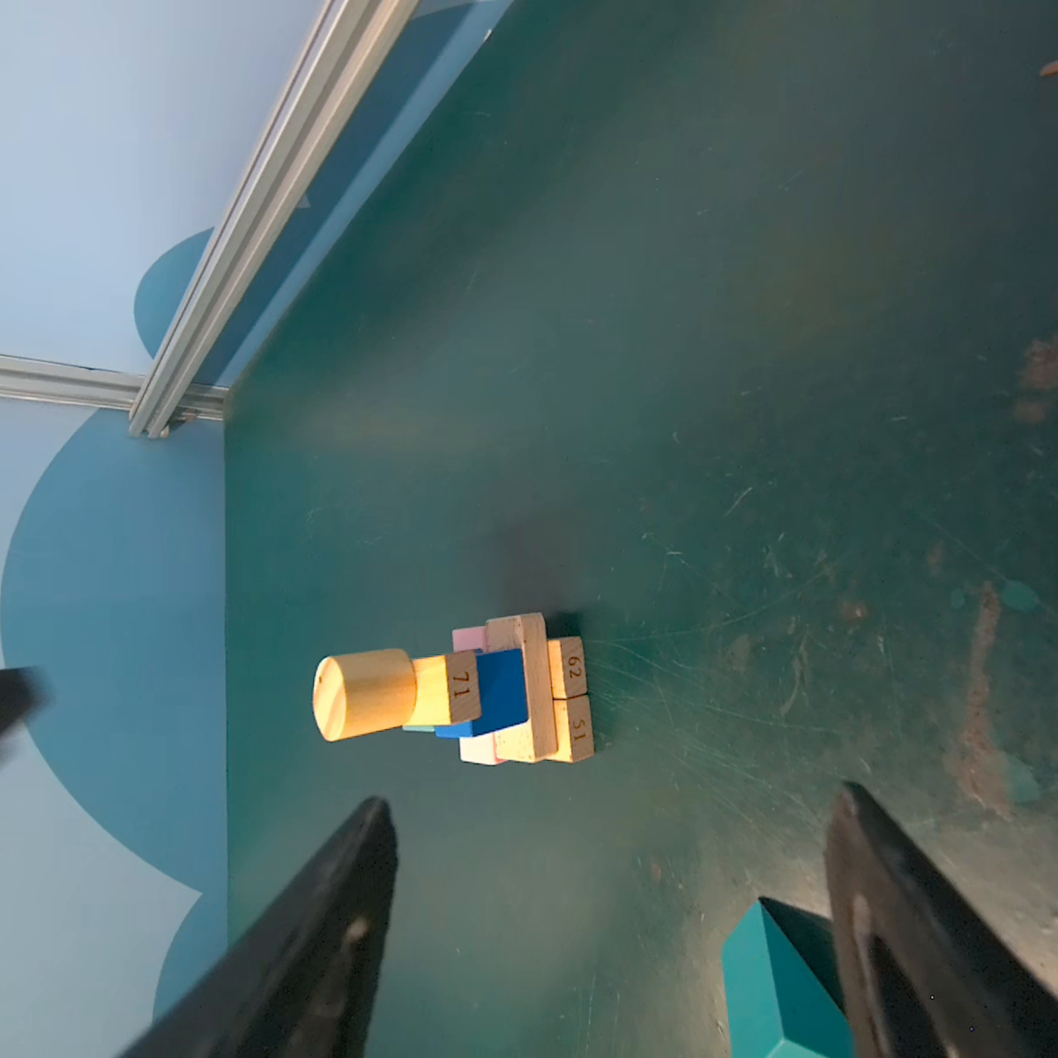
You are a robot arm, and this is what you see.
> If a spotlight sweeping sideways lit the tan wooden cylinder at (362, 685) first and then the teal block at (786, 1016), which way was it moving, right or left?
right
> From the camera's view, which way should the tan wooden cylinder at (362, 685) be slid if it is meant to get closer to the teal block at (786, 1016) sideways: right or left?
right
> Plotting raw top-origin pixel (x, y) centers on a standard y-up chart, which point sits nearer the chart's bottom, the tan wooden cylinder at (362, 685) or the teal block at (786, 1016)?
the tan wooden cylinder
